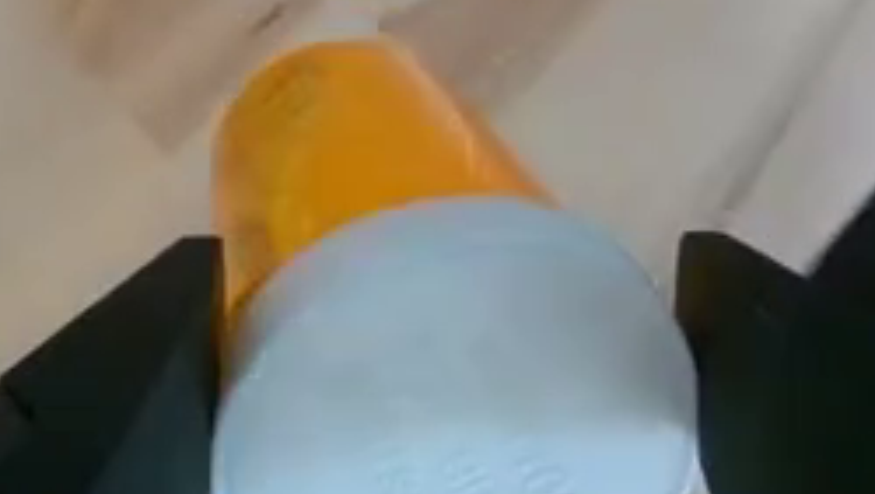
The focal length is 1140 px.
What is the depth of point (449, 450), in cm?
9.3
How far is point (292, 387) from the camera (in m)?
0.091
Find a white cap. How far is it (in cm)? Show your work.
Location: (460, 404)
Endpoints: (218, 432), (694, 432)
Size in the image = 694 - 218 = 476 px
Actual size: about 4.0 cm
Distance from the camera = focal length * actual size / size in the image = 1140 * 4.0 / 476 = 9.6 cm
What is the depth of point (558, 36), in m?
0.240
